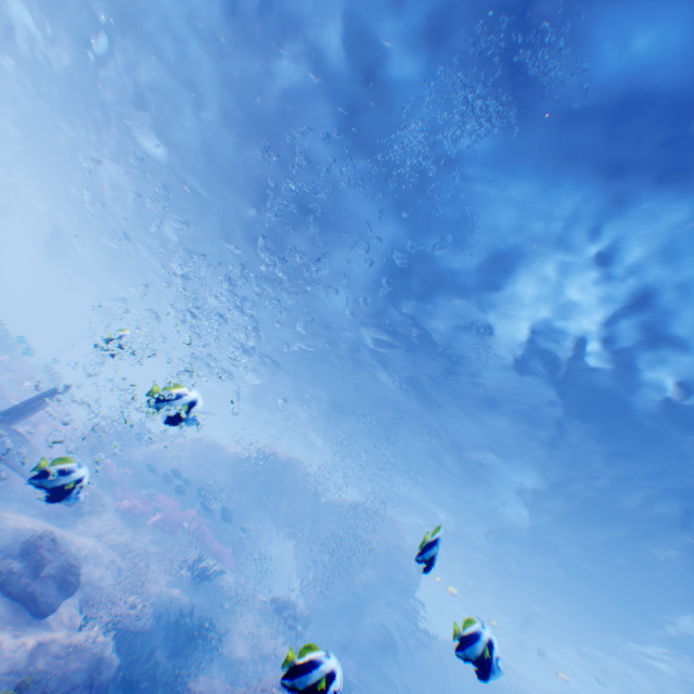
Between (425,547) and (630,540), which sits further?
(630,540)

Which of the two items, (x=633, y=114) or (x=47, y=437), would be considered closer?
(x=633, y=114)

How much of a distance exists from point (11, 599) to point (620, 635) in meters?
30.2

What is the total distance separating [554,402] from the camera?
467 inches

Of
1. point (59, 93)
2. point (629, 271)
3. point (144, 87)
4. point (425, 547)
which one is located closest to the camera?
point (425, 547)

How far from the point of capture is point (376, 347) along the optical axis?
16.1 metres

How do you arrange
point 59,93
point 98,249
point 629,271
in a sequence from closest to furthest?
point 629,271
point 59,93
point 98,249

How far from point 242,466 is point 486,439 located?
50.8 ft

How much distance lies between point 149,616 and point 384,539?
15919 millimetres

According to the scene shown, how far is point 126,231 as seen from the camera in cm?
2595

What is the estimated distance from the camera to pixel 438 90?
7.76 metres

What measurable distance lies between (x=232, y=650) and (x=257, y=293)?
15475mm

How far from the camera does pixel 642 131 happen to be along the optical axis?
627 cm

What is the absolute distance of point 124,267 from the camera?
32844 mm

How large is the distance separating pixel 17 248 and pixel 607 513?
10128cm

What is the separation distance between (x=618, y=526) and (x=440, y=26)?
59.5 feet

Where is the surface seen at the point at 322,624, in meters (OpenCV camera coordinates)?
(-1.39, 15.78, 19.77)

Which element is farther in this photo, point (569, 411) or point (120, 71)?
point (120, 71)

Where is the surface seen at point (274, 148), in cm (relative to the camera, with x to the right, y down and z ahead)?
(-244, -674, 1176)

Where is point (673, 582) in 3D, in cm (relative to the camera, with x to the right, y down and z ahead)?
(1370, 988, 1454)

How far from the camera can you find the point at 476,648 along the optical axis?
2.93 m

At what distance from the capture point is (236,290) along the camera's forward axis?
21141 millimetres

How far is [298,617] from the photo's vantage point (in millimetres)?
14414
